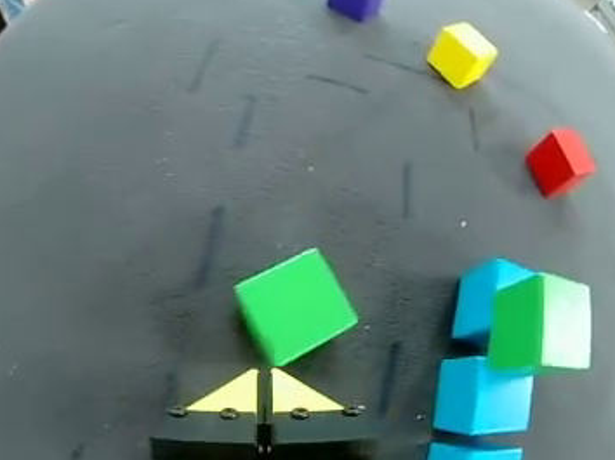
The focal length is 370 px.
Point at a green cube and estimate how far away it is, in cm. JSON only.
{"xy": [294, 304], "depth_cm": 11.5}
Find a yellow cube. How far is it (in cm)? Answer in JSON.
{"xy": [461, 52], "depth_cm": 17.9}
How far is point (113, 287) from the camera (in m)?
0.141
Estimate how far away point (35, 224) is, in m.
0.148
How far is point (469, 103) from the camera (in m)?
0.196
